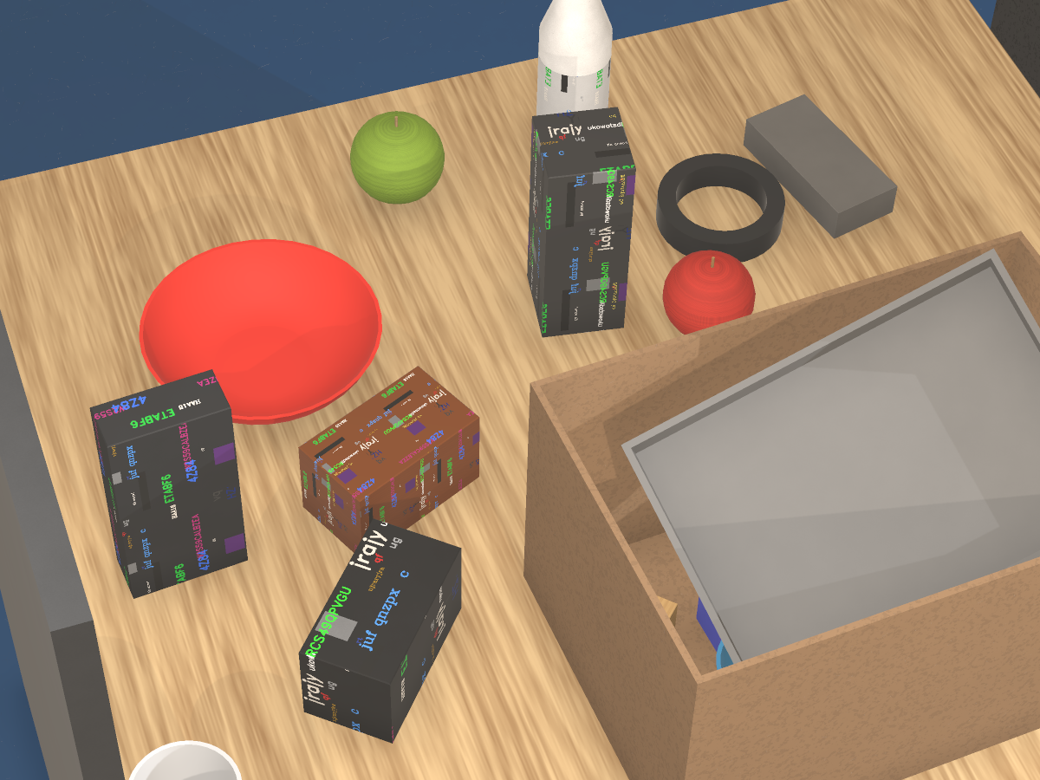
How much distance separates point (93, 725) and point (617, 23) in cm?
227.4

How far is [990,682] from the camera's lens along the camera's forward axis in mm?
1639

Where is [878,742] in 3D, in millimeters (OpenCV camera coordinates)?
(241, 237, 1637)

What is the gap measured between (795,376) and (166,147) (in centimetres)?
67.6

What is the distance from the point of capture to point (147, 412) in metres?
1.666

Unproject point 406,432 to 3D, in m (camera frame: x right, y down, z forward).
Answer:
(-0.084, 0.031, 1.794)

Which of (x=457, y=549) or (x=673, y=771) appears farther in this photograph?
(x=457, y=549)

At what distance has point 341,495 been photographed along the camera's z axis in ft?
5.807

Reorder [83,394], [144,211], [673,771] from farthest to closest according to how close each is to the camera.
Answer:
[144,211]
[83,394]
[673,771]

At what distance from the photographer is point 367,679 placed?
1655 mm

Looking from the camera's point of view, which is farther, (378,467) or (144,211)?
(144,211)

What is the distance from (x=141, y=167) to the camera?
81.53 inches

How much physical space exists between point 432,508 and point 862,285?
1.220 ft

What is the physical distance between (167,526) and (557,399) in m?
0.303

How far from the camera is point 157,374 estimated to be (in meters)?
1.859

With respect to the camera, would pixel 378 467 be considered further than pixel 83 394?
No

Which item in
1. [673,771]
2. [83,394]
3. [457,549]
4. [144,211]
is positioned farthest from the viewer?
[144,211]

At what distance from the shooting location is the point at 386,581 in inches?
67.04

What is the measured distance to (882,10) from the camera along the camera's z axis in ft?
7.283

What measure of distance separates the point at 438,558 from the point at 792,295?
0.437 meters

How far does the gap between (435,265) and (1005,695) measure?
2.005 feet

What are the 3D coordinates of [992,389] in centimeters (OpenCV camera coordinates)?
(31.9, 0.0, 164.1)

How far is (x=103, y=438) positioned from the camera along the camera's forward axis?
1652 mm
